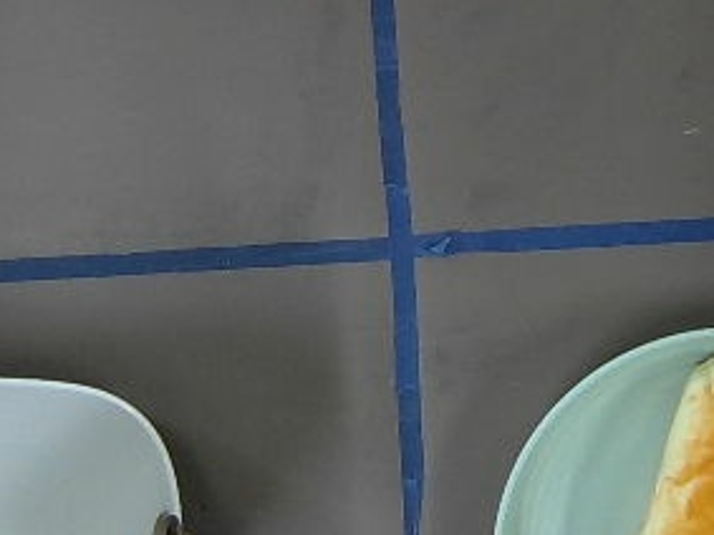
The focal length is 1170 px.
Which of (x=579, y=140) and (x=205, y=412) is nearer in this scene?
(x=579, y=140)

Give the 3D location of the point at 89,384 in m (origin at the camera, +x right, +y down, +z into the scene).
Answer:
(-0.116, 0.050, 0.529)

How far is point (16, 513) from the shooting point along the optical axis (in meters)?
0.41

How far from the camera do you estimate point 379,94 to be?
0.49 m

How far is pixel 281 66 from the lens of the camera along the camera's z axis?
49.3 centimetres

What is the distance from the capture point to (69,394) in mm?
505

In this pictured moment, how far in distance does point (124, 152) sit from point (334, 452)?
0.520 feet

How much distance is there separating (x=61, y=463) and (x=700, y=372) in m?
0.25

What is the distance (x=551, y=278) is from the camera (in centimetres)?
49.9

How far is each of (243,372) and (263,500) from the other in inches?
2.29

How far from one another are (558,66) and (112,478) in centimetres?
24.2

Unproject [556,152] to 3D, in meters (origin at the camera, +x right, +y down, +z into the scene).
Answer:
(0.084, -0.048, 0.488)

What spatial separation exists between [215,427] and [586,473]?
0.16 metres

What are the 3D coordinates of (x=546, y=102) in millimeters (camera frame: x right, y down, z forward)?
(80, -69, 484)

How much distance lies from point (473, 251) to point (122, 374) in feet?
0.53

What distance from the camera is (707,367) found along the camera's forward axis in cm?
48.2

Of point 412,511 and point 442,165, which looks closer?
point 442,165

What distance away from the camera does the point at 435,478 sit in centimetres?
52.2

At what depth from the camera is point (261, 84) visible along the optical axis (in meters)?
0.49

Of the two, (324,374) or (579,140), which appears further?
(324,374)

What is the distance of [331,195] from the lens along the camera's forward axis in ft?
1.65
